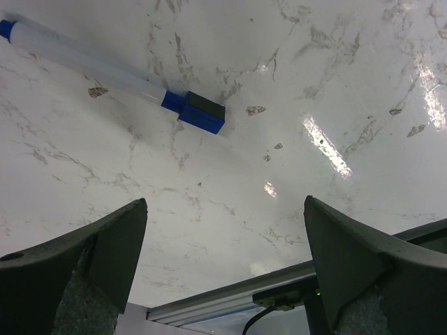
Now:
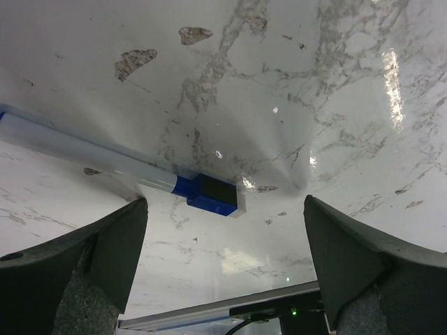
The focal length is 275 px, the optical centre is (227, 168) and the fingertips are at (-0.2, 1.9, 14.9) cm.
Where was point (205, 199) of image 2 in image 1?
[192, 109]
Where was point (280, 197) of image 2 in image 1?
[271, 123]
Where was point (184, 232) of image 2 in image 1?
[187, 173]
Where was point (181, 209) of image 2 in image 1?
[179, 140]
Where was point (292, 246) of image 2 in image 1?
[299, 195]
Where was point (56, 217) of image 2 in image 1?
[72, 154]
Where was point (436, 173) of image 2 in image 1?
[426, 83]
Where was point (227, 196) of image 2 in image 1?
[214, 109]
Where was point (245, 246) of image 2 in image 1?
[250, 195]
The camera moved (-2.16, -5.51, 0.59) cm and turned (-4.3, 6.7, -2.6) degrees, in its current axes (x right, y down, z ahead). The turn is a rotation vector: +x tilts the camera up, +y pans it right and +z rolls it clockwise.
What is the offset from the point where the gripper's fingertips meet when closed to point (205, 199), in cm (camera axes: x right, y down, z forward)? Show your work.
In image 1: (192, 109)
Lens distortion: small
With the camera's turn undone = (192, 109) rotated by (4.3, -6.7, 2.6) degrees = (161, 83)
Shift in y = 83 - 199 = -116 px
Pixels from centre = 83 - 168 = -85 px
Depth = (focal length * move down - pixels from centre * move ahead) / shift = (275 * (-5.51) - (-85) * 0.59) / (-116) = (-1515.25 - (-50.15)) / (-116) = -1465.1 / (-116) = 12.6 cm
Right of the camera = (x - centre x) * depth / focal length = (205 - 227) * 12.6 / 275 = -1.0 cm
Down from the camera = (y - centre y) * depth / focal length = (199 - 168) * 12.6 / 275 = 1.4 cm
Offset = (right, down, depth) - fingertips = (-1.0, 1.4, 12.6) - (-0.2, 1.9, 14.9) = (-0.8, -0.5, -2.3) cm
Would closing now pinch that exact spot? no
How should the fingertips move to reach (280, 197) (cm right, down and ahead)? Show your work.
In image 1: (271, 123)
Lens distortion: small
With the camera's turn undone = (271, 123) rotated by (4.3, -6.7, 2.6) degrees = (241, 104)
Shift in y = 104 - 197 = -93 px
Pixels from centre = 104 - 168 = -64 px
Depth = (focal length * move down - pixels from centre * move ahead) / shift = (275 * (-5.51) - (-64) * 0.59) / (-93) = (-1515.25 - (-37.76)) / (-93) = -1477.49 / (-93) = 15.9 cm
Right of the camera = (x - centre x) * depth / focal length = (280 - 227) * 15.9 / 275 = 3.1 cm
Down from the camera = (y - centre y) * depth / focal length = (197 - 168) * 15.9 / 275 = 1.7 cm
Offset = (right, down, depth) - fingertips = (3.1, 1.7, 15.9) - (-0.2, 1.9, 14.9) = (3.3, -0.2, 1.0) cm
Would closing now pinch that exact spot? maybe
